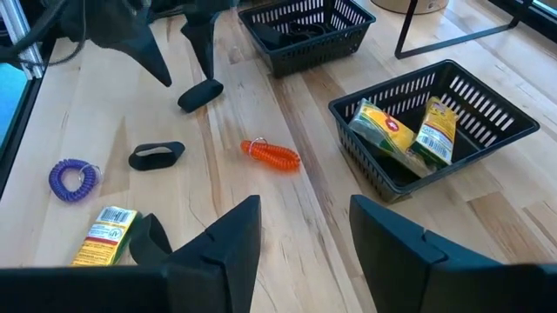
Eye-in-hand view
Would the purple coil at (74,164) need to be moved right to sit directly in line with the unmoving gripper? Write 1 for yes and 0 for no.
1

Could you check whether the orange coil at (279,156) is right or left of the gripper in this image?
left

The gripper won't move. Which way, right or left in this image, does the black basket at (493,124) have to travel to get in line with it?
left

